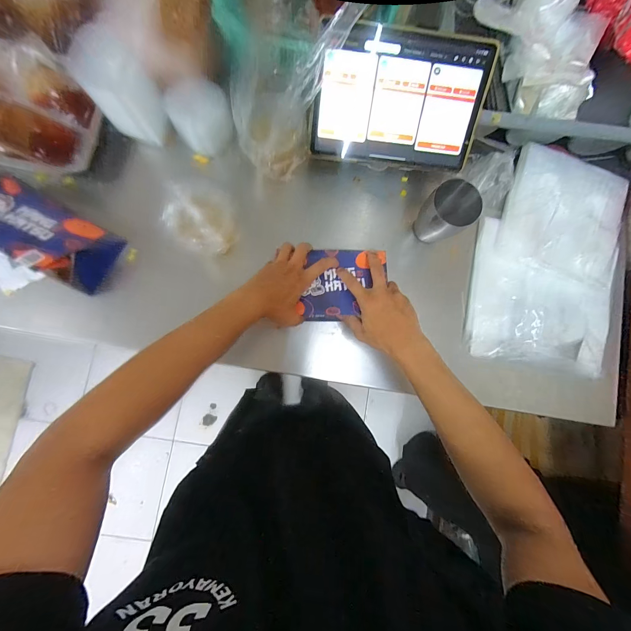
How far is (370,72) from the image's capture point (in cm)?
43.5

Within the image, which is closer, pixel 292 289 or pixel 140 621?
pixel 140 621

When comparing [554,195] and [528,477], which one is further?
[554,195]

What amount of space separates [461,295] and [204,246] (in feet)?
1.451

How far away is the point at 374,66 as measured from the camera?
431 millimetres

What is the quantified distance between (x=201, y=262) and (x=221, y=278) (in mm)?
49

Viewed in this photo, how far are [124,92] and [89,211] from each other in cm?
20.7

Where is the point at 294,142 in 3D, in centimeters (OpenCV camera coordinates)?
(-3.2, -26.7, 46.1)

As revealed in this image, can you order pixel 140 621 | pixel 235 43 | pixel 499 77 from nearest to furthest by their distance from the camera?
pixel 140 621 → pixel 235 43 → pixel 499 77

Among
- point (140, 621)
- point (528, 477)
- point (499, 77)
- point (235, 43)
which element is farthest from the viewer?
point (499, 77)

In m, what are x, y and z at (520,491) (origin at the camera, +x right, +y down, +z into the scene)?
(0.216, 0.185, 0.315)

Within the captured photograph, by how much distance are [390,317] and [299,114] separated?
32.7 centimetres

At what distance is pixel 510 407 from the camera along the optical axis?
516 mm

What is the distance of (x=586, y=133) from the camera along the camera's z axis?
1.735 ft

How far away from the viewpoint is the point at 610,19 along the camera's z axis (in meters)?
0.518

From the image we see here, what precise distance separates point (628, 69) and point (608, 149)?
13.1 centimetres

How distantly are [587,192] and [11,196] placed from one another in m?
0.943

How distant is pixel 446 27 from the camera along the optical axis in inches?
19.64

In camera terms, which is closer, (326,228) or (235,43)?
(235,43)

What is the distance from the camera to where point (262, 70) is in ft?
1.378

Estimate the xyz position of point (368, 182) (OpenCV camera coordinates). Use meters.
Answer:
(0.102, -0.259, 0.583)

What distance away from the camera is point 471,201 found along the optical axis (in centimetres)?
46.0

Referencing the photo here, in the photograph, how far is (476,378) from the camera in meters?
0.513
